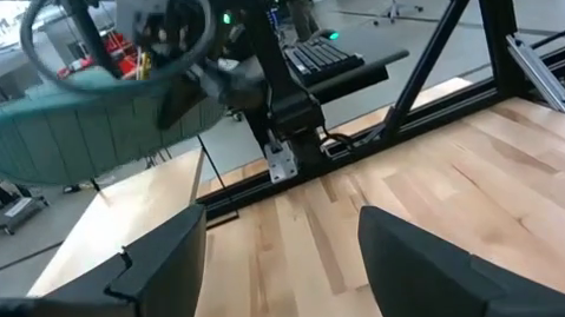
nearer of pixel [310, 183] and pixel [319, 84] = Pixel [310, 183].
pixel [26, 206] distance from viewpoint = 388.1 centimetres.
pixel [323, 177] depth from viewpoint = 70.0 centimetres.
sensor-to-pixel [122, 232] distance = 46.0 centimetres.
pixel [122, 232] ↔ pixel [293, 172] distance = 34.0 centimetres.
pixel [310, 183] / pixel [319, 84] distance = 35.5 centimetres.
